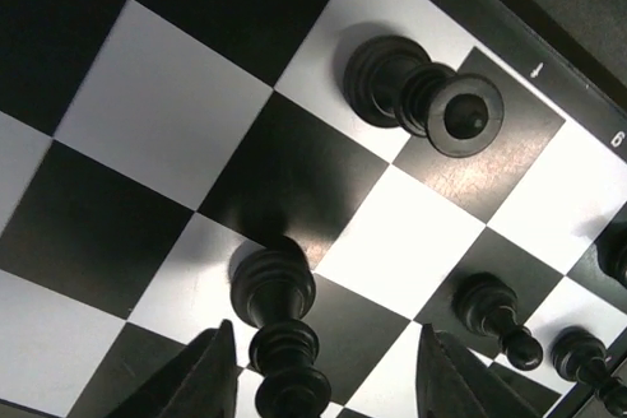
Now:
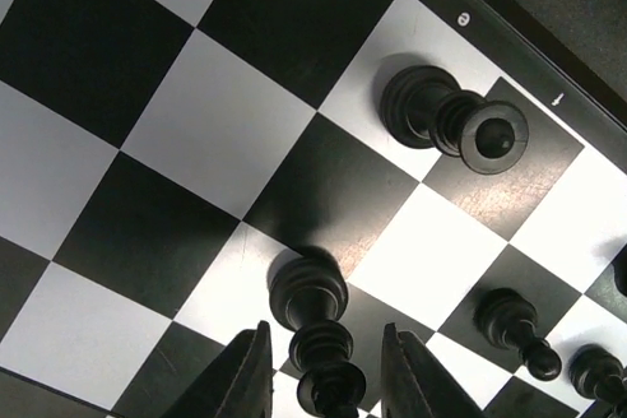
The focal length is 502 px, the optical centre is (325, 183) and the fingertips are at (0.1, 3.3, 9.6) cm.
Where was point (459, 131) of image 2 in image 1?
[425, 110]
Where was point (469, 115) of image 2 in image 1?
[436, 91]
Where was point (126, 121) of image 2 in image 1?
[58, 106]
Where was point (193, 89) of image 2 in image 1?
[132, 68]
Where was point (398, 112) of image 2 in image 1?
[362, 88]
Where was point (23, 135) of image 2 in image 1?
out of view
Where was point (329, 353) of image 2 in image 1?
[290, 357]
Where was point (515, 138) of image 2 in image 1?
[489, 115]
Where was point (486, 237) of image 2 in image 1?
[462, 220]
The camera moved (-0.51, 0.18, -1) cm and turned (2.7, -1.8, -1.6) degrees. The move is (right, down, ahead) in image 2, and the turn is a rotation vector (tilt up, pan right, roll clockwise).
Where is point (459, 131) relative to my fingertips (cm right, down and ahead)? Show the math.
Same point in image 1: (425, 110)
Lens distortion: small
Corrected for the turn = (425, 110) rotated by (-2.7, 1.8, 1.6) degrees = (443, 137)
Shift in x = 443 − 459 = -16 px
Pixels from centre = 443 − 325 = 118 px
Depth = (focal length × move right − pixels from centre × move ahead) / shift = (502 × (-0.51) − 118 × (-1)) / (-16) = (-256.02 − (-118)) / (-16) = -138.02 / (-16) = 8.6 cm
Right of the camera = (x − centre x) × depth / focal length = (459 − 325) × 8.6 / 502 = 2.3 cm
Down from the camera = (y − centre y) × depth / focal length = (131 − 183) × 8.6 / 502 = -0.9 cm
From the fingertips = (right, down, depth) − fingertips = (2.3, -0.9, 8.6) − (0.1, 3.3, 9.6) = (2.2, -4.2, -1.0) cm
Between the fingers? no
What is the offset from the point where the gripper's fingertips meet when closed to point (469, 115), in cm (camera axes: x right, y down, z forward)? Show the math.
Same point in image 1: (436, 91)
Lens distortion: small
Corrected for the turn = (436, 91) rotated by (-2.7, 1.8, 1.6) degrees = (454, 118)
Shift in x = 454 − 469 = -15 px
Pixels from centre = 454 − 325 = 129 px
Depth = (focal length × move right − pixels from centre × move ahead) / shift = (502 × (-0.51) − 129 × (-1)) / (-15) = (-256.02 − (-129)) / (-15) = -127.02 / (-15) = 8.5 cm
Right of the camera = (x − centre x) × depth / focal length = (469 − 325) × 8.5 / 502 = 2.4 cm
Down from the camera = (y − centre y) × depth / focal length = (115 − 183) × 8.5 / 502 = -1.2 cm
From the fingertips = (right, down, depth) − fingertips = (2.4, -1.2, 8.5) − (0.1, 3.3, 9.6) = (2.3, -4.5, -1.1) cm
Between the fingers? no
